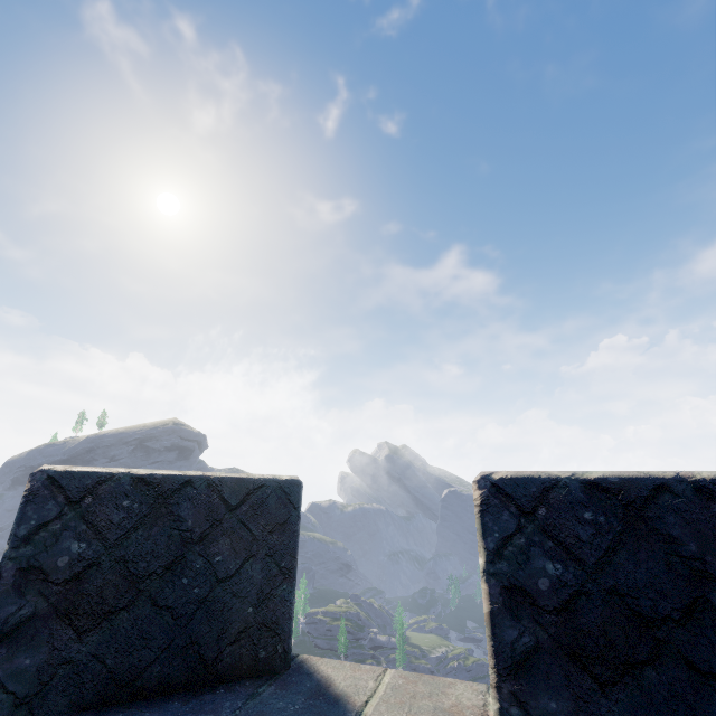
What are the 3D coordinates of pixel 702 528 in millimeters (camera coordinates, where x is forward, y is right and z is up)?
(1300, 1249, -619)

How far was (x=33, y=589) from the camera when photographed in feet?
5.16

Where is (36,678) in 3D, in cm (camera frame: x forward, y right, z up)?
(150, -134, -134)

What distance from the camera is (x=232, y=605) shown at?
1.88 metres

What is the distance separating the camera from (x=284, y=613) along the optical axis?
1.98 metres

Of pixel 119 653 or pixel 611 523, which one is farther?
pixel 119 653

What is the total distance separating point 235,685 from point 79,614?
0.81m

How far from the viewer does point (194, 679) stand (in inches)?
67.8

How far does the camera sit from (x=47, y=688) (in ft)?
4.92

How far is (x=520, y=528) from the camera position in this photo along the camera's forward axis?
57.8 inches

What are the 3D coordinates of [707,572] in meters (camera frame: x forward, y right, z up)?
(1.26, 1.23, -0.75)

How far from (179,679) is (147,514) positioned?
2.54 ft

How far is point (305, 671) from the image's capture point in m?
1.91

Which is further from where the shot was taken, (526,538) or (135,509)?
(135,509)

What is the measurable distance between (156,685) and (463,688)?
1.47 meters

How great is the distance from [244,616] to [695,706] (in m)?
1.86

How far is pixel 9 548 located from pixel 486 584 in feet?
6.82

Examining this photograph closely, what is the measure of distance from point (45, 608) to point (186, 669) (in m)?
0.69

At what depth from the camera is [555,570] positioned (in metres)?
1.39

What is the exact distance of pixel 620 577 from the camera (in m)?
1.32

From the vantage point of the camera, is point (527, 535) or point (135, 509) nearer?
point (527, 535)
